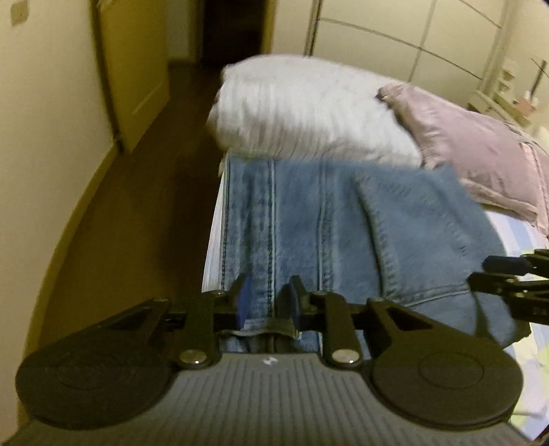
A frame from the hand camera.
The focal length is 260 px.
[request] Compute the norm of the vector from the door at (135, 76) to the folded blue jeans at (345, 219).
[reply] 1550 millimeters
[request] From where this photo was taken, how far away is the folded blue jeans at (345, 219)?
[reply] 208 millimeters
[request] Compare the door at (135, 76) with the surface at (306, 414): which one is closer to the camera?
[reply] the surface at (306, 414)
[request] Need the farther of the surface at (352, 94) and the surface at (205, 103) from the camera.
[reply] the surface at (205, 103)
[request] What's the z-distance of the surface at (441, 49) from the camera?
[reply] 1441 millimeters
[request] What's the distance between the surface at (409, 82) and the surface at (352, 94)?
[reply] 1586 millimeters
[request] Is the surface at (252, 110) nearer to the camera than the surface at (409, 82), or the other way round?
[reply] the surface at (252, 110)
[request] Guess how far the surface at (206, 108) is from the lens.
[reply] 1730 millimeters
